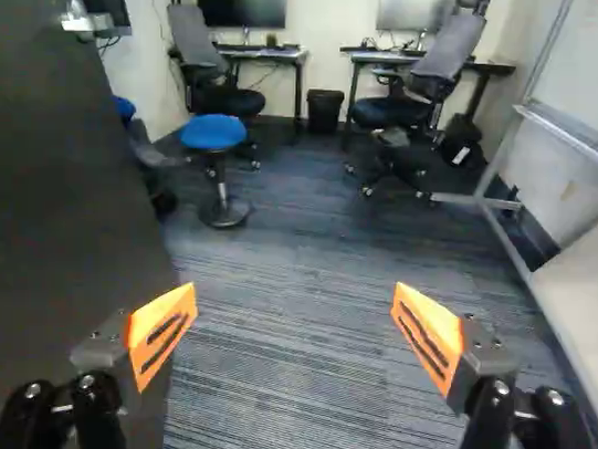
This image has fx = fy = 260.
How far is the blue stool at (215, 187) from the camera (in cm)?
137.2
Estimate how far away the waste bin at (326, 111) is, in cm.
261.7
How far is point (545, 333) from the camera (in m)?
1.064
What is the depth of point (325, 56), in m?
2.553
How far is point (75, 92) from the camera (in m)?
0.534
